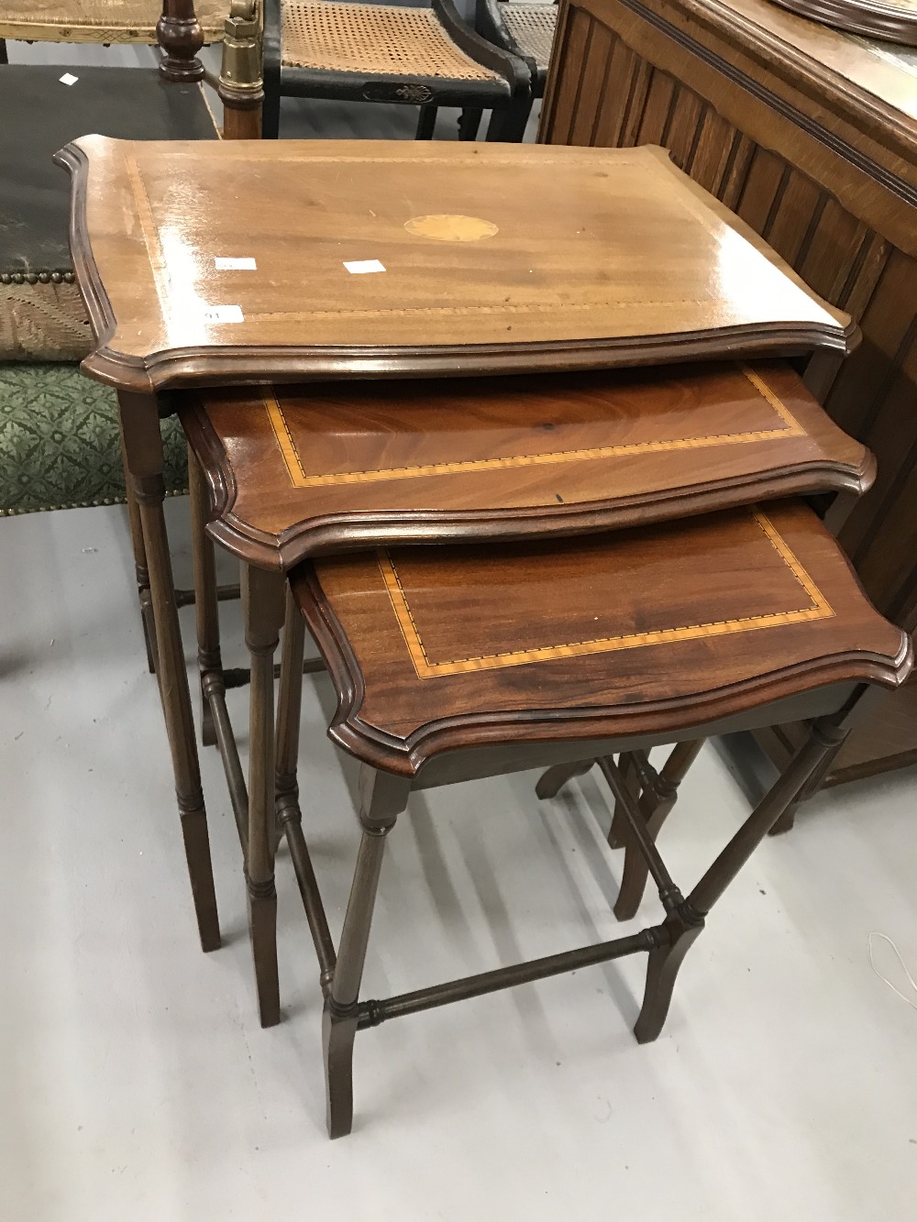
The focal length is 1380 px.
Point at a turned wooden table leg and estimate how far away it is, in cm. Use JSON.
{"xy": [171, 652], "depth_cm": 127.6}
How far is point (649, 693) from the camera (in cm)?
102.0
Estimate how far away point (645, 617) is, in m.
1.066
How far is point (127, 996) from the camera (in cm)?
148.9
